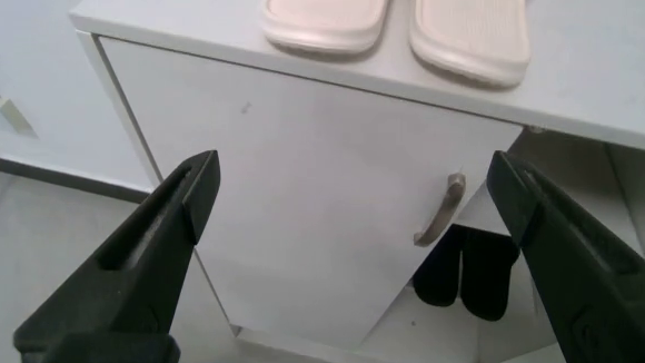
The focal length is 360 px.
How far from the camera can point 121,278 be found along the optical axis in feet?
0.234

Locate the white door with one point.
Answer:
(310,204)

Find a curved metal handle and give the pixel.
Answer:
(443, 211)

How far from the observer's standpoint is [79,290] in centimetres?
6.9

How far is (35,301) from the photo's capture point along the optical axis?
2.329ft

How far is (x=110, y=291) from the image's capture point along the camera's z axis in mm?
68

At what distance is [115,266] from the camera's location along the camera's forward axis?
0.078m
